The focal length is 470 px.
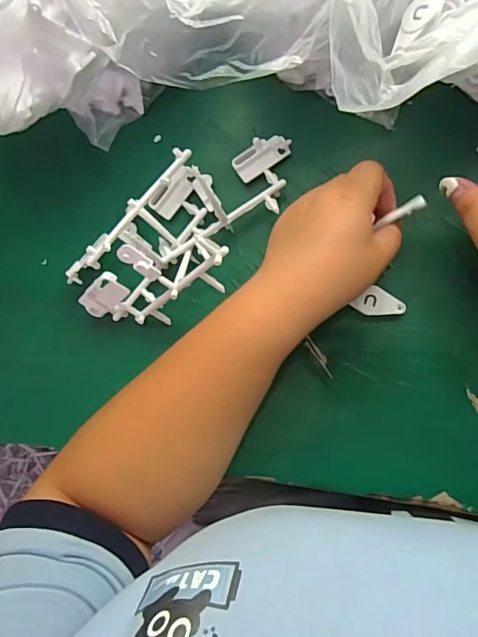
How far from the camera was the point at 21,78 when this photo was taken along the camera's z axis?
321 mm

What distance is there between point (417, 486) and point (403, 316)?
5.20 inches

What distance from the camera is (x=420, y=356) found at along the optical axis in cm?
36.8

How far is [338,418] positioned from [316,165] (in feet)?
0.69

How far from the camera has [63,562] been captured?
0.27 meters

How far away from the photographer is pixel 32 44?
1.038ft

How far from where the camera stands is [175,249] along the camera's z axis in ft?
1.30

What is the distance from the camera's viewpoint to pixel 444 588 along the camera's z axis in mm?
205

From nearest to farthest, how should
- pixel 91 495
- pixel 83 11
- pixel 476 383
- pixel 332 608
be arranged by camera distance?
pixel 332 608
pixel 83 11
pixel 91 495
pixel 476 383

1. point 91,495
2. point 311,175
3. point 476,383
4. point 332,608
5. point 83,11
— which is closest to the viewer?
point 332,608

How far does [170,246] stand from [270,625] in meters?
0.28

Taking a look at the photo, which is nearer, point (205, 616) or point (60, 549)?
point (205, 616)

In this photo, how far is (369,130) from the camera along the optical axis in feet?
1.29

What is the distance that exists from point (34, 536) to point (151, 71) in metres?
0.28

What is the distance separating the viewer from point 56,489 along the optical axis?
1.070ft

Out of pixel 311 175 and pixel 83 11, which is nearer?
pixel 83 11

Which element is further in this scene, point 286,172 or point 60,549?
point 286,172

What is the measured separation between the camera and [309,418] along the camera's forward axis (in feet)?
1.24

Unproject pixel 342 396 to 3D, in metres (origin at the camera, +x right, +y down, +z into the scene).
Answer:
(0.083, 0.063, 0.375)

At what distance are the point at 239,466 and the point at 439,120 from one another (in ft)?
1.06

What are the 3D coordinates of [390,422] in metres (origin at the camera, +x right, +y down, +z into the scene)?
(0.119, 0.082, 0.366)

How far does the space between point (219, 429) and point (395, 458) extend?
14.4 cm

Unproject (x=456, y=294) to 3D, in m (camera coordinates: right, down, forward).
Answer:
(0.171, -0.019, 0.365)
